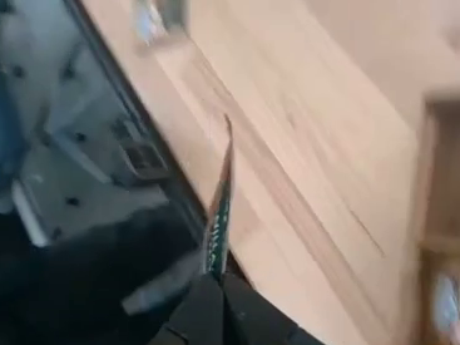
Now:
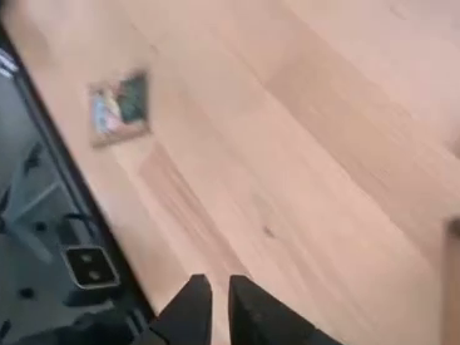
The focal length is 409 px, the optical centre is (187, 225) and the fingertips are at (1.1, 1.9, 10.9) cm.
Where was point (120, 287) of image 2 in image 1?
[169, 178]
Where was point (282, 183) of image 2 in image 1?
[303, 79]
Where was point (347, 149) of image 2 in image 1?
[359, 46]
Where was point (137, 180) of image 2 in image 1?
[178, 82]
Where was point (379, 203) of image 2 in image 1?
[383, 93]
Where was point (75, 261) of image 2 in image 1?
[131, 153]
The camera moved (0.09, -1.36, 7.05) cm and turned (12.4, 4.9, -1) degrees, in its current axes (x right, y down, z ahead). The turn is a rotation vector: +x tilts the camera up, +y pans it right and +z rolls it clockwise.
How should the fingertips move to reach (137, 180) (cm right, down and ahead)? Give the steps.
Same point in image 1: (178, 82)
Lens distortion: small
Corrected for the turn = (178, 82) rotated by (-12.4, -4.9, 1) degrees = (146, 175)
Parallax in x = 146 - 137 = 9 px, too small to triangulate
Estimated depth: about 36.6 cm
Right of the camera = (x - centre x) * depth / focal length = (137 - 187) * 36.6 / 409 = -4.5 cm
Down from the camera = (y - centre y) * depth / focal length = (180 - 225) * 36.6 / 409 = -4.0 cm
Offset = (right, down, depth) - fingertips = (-4.5, -4.0, 36.6) - (1.1, 1.9, 10.9) = (-5.6, -5.9, 25.7) cm
Would the fingertips close on that exact spot? no
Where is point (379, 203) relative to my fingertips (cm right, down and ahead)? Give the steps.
Same point in image 1: (383, 93)
Lens distortion: small
Corrected for the turn = (383, 93) rotated by (-12.4, -4.9, 1) degrees = (336, 191)
Parallax in x = 336 - 379 = -43 px
Pixels from centre = 336 - 187 = 149 px
Depth = (focal length * move right - pixels from centre * move ahead) / parallax = (409 * 0.09 - 149 * 7.05) / (-43) = (36.81 - 1050.45) / (-43) = -1013.64 / (-43) = 23.6 cm
Right of the camera = (x - centre x) * depth / focal length = (379 - 187) * 23.6 / 409 = 11.1 cm
Down from the camera = (y - centre y) * depth / focal length = (203 - 225) * 23.6 / 409 = -1.3 cm
Offset = (right, down, depth) - fingertips = (11.1, -1.3, 23.6) - (1.1, 1.9, 10.9) = (10.0, -3.2, 12.7) cm
Would the fingertips close on that exact spot? no
